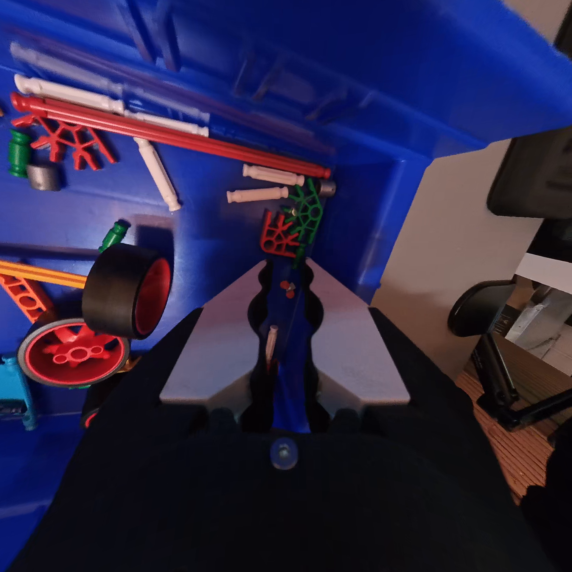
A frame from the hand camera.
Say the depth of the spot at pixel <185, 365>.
Roughly 72 mm.
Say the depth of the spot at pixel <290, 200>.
Roughly 140 mm.
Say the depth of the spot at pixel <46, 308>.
Roughly 121 mm.
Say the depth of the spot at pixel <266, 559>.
Roughly 37 mm.
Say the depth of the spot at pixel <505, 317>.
Roughly 1551 mm.
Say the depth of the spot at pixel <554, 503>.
Roughly 230 mm.
